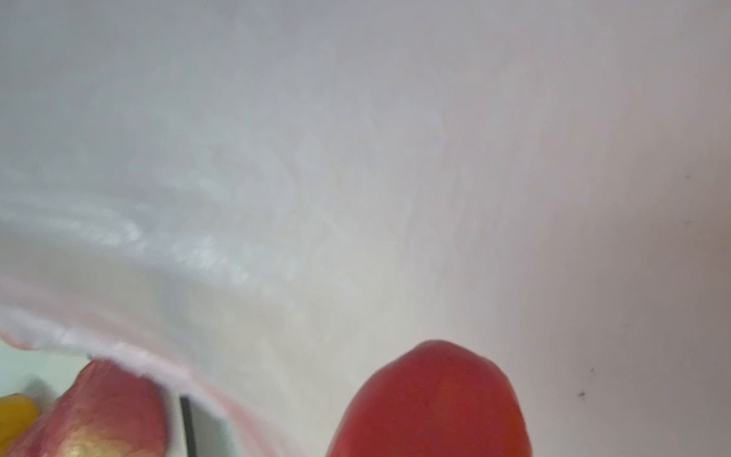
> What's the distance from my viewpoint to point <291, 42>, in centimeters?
Point <291, 42> has a depth from the camera of 24.2cm.
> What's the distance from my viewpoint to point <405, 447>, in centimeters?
Point <405, 447> has a depth from the camera of 7.1cm.
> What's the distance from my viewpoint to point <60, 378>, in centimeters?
Point <60, 378> has a depth from the camera of 28.0cm.
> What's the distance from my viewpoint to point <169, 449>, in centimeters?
Point <169, 449> has a depth from the camera of 21.0cm.
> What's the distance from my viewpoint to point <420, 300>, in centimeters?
Point <420, 300> has a depth from the camera of 18.4cm.
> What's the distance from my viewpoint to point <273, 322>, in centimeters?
Point <273, 322> has a depth from the camera of 21.6cm.
